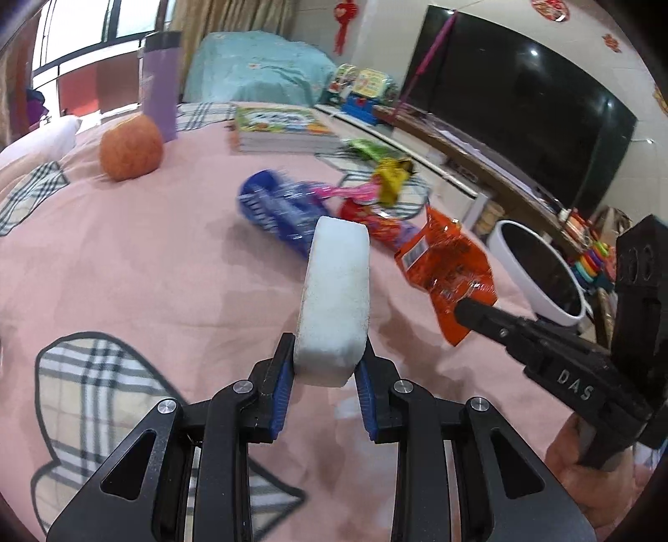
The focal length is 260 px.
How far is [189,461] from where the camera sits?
0.057 metres

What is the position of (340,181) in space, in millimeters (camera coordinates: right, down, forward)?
(24, -121, 321)

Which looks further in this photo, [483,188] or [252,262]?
[483,188]

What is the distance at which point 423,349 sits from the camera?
17.6cm

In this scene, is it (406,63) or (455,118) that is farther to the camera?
(406,63)

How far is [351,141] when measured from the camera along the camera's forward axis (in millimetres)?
371

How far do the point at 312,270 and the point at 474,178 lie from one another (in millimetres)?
1285

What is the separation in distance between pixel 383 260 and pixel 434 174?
1068 millimetres

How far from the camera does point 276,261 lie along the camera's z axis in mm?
205

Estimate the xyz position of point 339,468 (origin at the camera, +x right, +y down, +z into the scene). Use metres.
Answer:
(0.010, 0.105, 0.110)

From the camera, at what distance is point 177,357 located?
0.443ft

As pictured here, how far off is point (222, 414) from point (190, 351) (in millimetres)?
93

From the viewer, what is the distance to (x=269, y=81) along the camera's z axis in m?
1.218

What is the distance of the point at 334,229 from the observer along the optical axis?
129 millimetres

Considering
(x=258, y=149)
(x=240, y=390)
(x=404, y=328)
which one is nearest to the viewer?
(x=240, y=390)

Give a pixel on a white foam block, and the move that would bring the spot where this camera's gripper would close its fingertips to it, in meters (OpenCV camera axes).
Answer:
(336, 300), offset (0.006, -0.024, -0.029)

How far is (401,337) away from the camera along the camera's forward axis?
17.9 cm

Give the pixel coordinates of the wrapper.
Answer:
[449, 267]

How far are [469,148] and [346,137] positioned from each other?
0.883m
